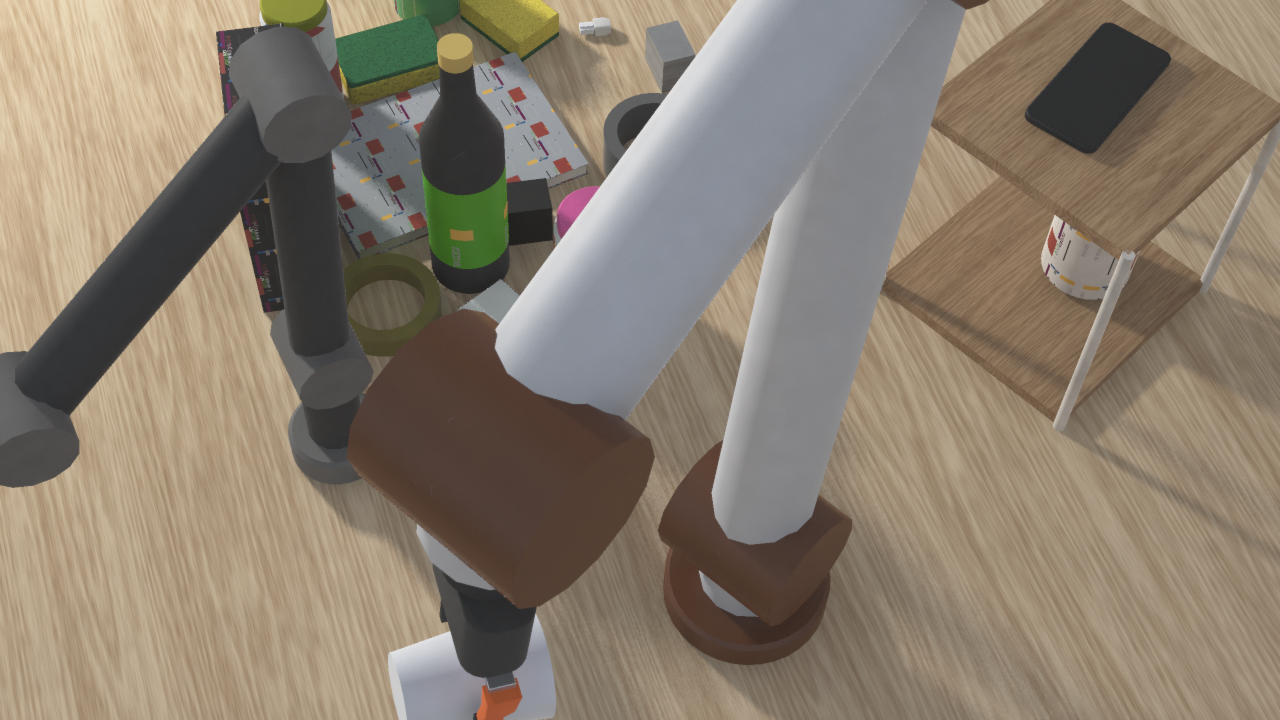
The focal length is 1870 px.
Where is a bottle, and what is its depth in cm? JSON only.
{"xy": [464, 177], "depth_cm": 165.1}
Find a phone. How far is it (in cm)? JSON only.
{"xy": [1097, 87], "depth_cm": 160.4}
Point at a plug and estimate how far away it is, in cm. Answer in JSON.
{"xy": [596, 27], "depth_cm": 197.9}
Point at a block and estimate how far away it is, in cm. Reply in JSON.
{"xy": [668, 53], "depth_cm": 191.7}
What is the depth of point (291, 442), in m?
1.659
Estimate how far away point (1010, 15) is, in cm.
202.6
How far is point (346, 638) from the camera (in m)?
1.589
